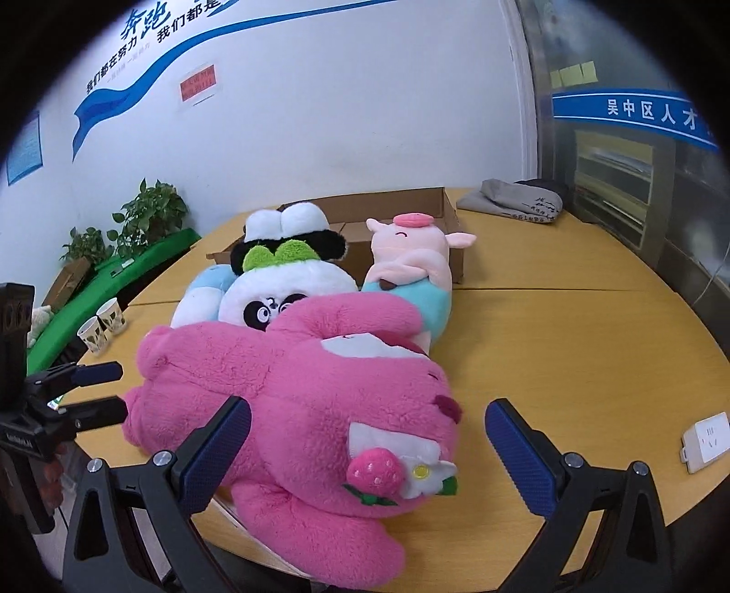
Question: Range to the surface at x=169, y=406?
Answer: 16.2 cm

Question: Range to the surface at x=455, y=357?
Answer: 31.8 cm

Question: Range to the surface at x=569, y=366?
Answer: 27.0 cm

Question: Range to the surface at x=325, y=389?
Answer: 15.9 cm

Question: Range to the surface at x=273, y=452?
Answer: 14.7 cm

Question: Range to the surface at x=154, y=325?
Answer: 48.6 cm

